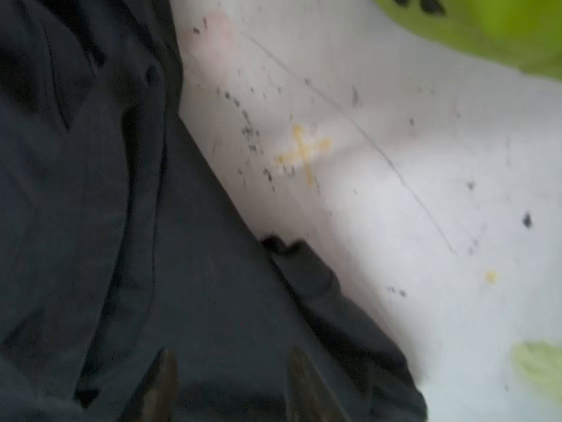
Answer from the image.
**Question:** Where does the cloth at (5, 236) sit laterally compared with the fingertips?
A) left 129 millimetres B) right 129 millimetres
**Answer:** A

**Question:** I need the approach-axis distance from the fingertips to the cloth at (5, 236).
A) 45 millimetres B) 98 millimetres C) 212 millimetres
**Answer:** B

